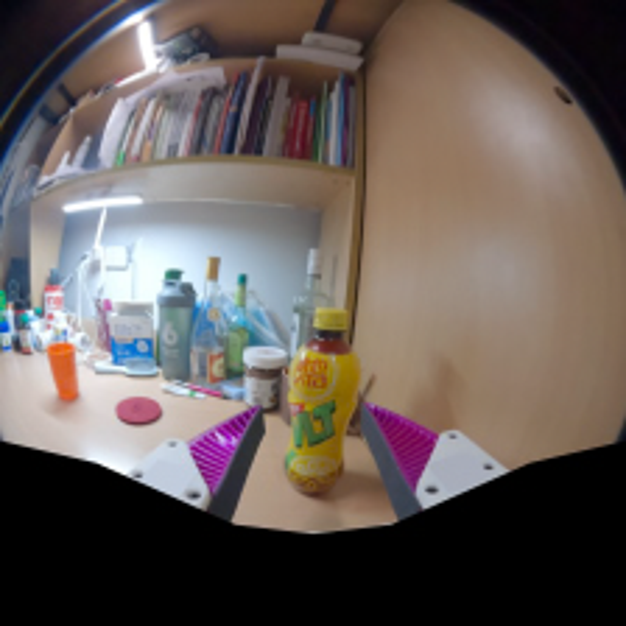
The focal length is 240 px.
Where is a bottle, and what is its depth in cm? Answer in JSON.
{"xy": [325, 373], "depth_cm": 20.6}
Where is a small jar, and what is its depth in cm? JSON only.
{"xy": [264, 364], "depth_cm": 40.5}
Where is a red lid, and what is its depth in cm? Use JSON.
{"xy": [132, 409], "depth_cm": 30.0}
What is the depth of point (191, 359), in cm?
46.1
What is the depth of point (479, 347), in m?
0.175
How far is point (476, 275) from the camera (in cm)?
18.1
